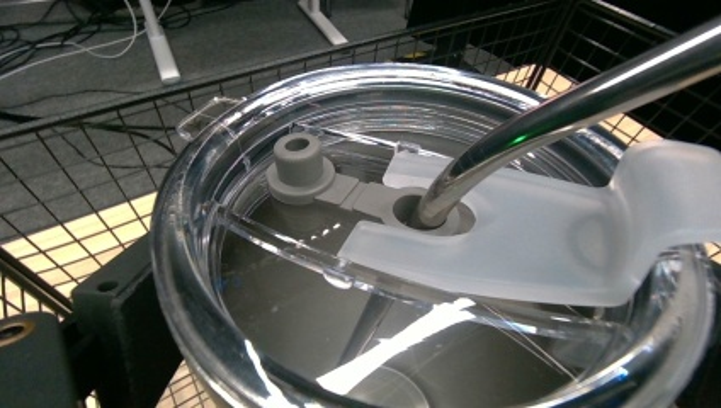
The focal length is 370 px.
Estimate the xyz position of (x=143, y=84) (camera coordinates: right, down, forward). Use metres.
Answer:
(-0.864, -0.479, 1.459)

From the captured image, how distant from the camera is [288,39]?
5.797 feet

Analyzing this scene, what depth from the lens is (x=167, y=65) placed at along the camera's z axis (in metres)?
1.478

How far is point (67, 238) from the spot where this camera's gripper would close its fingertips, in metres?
0.287

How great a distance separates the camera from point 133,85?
1.449m

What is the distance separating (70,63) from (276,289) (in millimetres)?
1940

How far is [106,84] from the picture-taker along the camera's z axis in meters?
1.442

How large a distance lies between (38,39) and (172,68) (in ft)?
2.229

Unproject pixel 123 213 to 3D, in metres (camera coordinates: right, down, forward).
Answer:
(-0.195, 0.007, 0.301)

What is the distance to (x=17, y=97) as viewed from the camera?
1.357 m

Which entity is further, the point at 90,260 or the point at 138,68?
the point at 138,68

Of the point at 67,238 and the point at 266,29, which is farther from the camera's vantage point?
the point at 266,29

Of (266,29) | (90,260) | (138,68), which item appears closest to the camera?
(90,260)

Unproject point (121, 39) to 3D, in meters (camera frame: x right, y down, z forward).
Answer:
(-1.074, -0.739, 1.644)

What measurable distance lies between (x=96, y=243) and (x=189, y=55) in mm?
1603

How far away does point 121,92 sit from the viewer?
4.655 ft

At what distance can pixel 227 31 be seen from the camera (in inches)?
69.76

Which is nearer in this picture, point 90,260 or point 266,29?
point 90,260

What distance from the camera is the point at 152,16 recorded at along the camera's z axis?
5.184 feet

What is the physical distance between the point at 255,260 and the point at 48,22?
2278 millimetres

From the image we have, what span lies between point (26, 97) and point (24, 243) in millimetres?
1528

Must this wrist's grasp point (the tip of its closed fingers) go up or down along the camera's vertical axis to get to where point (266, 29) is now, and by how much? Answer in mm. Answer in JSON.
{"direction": "up", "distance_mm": 869}

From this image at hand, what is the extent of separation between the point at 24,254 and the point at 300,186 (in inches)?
11.27

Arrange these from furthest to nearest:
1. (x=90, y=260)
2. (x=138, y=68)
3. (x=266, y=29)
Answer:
(x=266, y=29), (x=138, y=68), (x=90, y=260)

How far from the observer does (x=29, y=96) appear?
4.483 ft

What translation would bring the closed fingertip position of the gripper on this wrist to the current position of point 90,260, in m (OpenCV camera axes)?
(-0.211, 0.035, 0.159)
